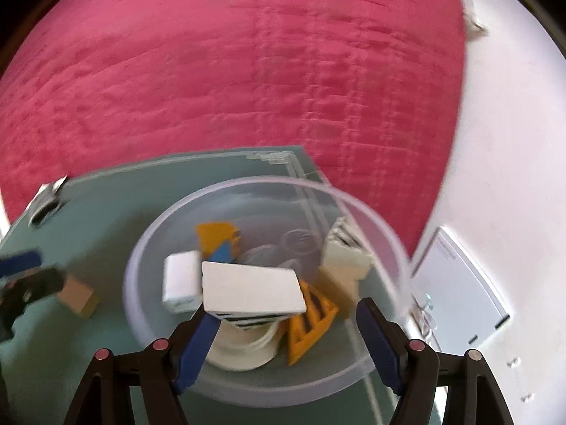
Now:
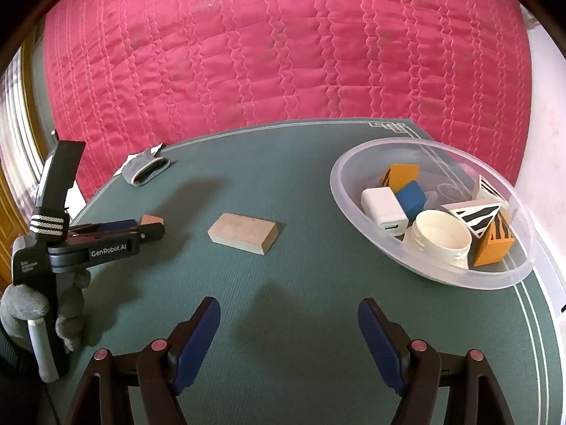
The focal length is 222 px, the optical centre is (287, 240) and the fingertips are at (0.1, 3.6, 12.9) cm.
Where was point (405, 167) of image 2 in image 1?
[215, 226]
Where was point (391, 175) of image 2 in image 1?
[200, 236]
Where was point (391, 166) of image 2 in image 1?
[199, 226]
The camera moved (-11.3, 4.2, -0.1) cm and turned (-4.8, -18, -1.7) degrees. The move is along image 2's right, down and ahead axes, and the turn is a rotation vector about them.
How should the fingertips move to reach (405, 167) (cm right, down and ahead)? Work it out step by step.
In image 1: (215, 226)
Lens distortion: too large to triangulate
Estimated depth ≈ 17.7 cm
Right of the camera ≈ 10.9 cm
Down from the camera ≈ -6.8 cm
Offset = (right, down, depth) - fingertips = (10.9, -6.8, 17.7) - (0.1, 3.6, 12.9) = (10.8, -10.4, 4.8) cm
Between the fingers? no
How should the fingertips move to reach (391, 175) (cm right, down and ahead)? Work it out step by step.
In image 1: (200, 236)
Lens distortion: too large to triangulate
Estimated depth ≈ 18.6 cm
Right of the camera ≈ 9.7 cm
Down from the camera ≈ -6.2 cm
Offset = (right, down, depth) - fingertips = (9.7, -6.2, 18.6) - (0.1, 3.6, 12.9) = (9.6, -9.8, 5.7) cm
Between the fingers? no
